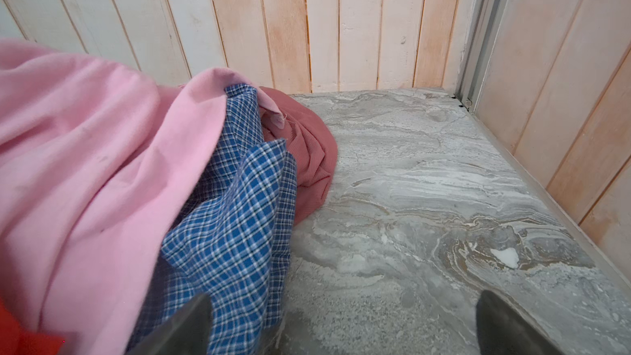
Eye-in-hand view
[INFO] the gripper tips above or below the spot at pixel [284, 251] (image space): Below
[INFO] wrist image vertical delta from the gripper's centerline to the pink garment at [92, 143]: 1.4 centimeters up
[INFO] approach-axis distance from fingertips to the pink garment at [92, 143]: 9.7 centimeters
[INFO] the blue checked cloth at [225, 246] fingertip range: 6.8 centimeters
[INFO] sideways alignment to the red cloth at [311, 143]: 3.4 centimeters left
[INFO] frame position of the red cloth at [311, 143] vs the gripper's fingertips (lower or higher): Higher
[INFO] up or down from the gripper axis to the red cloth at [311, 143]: Down
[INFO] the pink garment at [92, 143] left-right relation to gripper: Left
